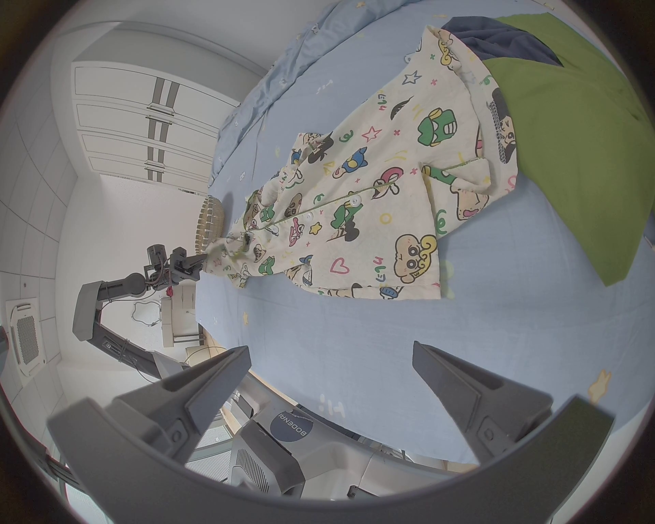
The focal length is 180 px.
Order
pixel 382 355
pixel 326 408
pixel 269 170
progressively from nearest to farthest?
1. pixel 382 355
2. pixel 326 408
3. pixel 269 170

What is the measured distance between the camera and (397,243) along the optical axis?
17.1 centimetres

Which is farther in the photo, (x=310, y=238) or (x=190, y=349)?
(x=190, y=349)

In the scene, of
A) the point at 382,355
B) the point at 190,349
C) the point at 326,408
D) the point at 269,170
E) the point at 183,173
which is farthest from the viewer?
the point at 190,349

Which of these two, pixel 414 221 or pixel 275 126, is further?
pixel 275 126

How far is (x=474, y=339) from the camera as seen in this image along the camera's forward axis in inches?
4.82

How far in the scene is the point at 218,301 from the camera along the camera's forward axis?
599mm

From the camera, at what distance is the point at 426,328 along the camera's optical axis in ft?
0.508

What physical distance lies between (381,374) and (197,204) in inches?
118.10

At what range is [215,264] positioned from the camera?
0.410 meters

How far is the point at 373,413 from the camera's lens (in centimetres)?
17.5

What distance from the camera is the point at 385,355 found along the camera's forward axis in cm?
17.9

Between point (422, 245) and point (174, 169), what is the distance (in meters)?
2.379

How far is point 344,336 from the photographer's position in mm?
218

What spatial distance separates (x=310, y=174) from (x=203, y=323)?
0.956 metres

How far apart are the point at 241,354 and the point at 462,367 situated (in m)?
0.103

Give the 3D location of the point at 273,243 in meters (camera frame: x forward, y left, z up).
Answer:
(0.330, 0.102, 0.036)

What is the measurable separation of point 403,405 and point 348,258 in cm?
18.1

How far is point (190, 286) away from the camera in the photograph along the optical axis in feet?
8.694

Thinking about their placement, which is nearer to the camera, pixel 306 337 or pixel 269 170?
pixel 306 337

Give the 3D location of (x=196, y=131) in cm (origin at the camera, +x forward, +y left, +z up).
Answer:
(104.2, 108.3, 109.0)

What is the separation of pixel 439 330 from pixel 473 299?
43mm

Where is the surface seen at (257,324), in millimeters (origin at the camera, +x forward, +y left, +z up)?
(375, 157, -140)
